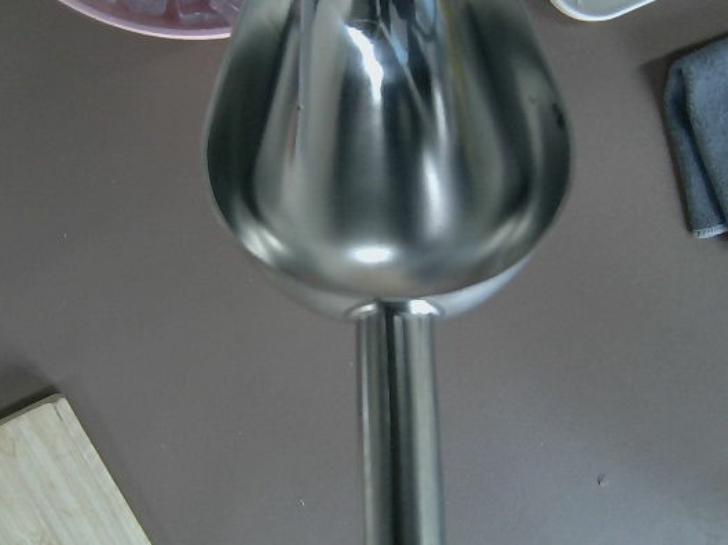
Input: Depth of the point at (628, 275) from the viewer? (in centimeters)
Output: 40.5 cm.
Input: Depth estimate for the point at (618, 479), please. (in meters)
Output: 0.424 m.
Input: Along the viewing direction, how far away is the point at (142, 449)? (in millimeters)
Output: 377 mm.
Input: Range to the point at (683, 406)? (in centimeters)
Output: 42.3 cm.
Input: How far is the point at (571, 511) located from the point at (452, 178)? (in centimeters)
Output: 37.3 cm.
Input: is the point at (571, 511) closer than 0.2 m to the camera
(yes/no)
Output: No.
